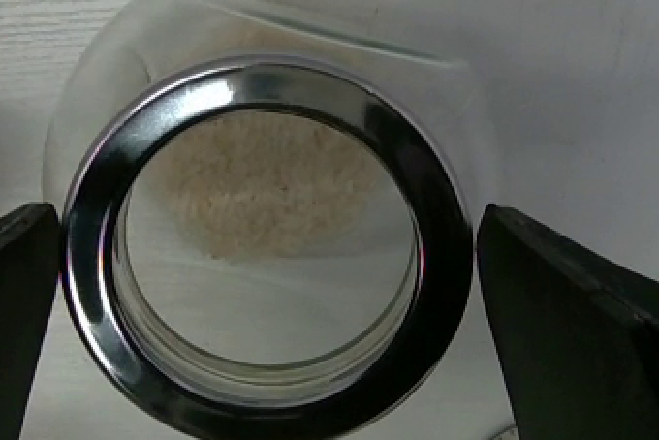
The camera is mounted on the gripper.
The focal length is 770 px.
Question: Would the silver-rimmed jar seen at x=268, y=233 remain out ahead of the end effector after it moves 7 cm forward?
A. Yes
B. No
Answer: B.

